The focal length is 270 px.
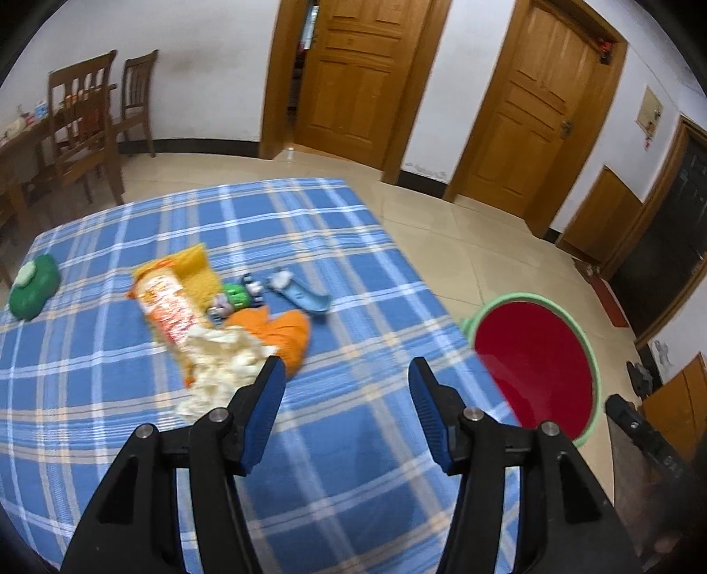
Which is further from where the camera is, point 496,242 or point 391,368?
point 496,242

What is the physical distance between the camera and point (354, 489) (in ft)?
0.466

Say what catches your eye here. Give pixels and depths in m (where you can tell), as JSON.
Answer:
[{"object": "green toy", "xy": [238, 296], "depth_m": 0.207}, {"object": "snack bag", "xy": [168, 304], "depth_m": 0.168}, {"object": "blue plaid table", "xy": [363, 282], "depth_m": 0.267}, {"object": "green pouch", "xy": [35, 282]}, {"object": "orange wrapper", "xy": [283, 331], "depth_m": 0.184}, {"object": "crumpled white tissue", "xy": [220, 366], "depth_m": 0.142}]

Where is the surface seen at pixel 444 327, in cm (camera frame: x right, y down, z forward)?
(8.9, 3.4, 24.7)

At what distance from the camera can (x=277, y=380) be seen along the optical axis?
10.7 cm

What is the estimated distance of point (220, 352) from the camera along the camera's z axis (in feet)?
0.476

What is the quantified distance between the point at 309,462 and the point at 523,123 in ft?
7.350

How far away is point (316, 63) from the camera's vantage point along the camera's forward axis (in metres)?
1.444

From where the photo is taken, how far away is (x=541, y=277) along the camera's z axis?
1432 millimetres

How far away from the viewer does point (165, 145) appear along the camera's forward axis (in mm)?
1568

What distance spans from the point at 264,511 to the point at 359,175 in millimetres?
1876

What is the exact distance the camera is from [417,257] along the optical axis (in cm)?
125.4

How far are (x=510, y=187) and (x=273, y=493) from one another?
2358mm

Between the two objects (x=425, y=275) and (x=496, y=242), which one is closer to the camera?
(x=425, y=275)

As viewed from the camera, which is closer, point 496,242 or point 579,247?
point 496,242

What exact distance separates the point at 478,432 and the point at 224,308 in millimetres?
194

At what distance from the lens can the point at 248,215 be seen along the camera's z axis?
0.307 m

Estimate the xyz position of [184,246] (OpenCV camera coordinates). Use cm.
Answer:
(-18.1, -5.0, 25.4)
